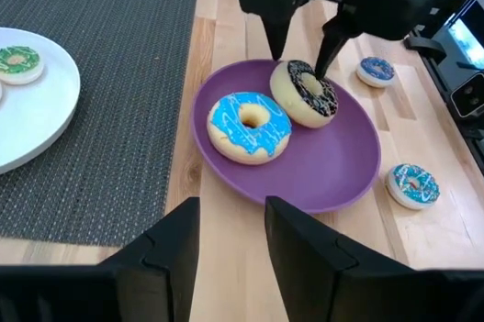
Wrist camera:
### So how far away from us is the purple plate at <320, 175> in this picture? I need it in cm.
29.6 cm

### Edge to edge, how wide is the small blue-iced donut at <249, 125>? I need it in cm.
8.0 cm

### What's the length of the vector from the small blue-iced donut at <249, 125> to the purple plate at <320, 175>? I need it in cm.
8.7 cm

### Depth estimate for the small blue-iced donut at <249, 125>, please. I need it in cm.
30.3 cm

